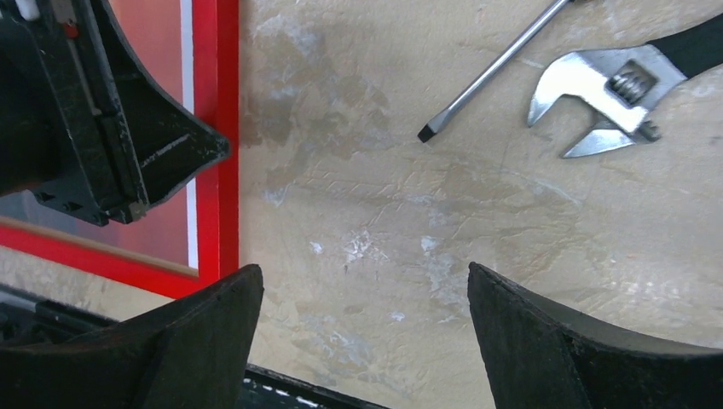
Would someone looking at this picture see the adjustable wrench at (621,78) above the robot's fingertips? Yes
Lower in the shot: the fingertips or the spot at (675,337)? The spot at (675,337)
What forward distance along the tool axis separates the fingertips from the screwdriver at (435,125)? About 3.5 in
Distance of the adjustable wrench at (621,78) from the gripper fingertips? About 5.7 in
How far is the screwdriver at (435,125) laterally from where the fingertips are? Right 1.5 in
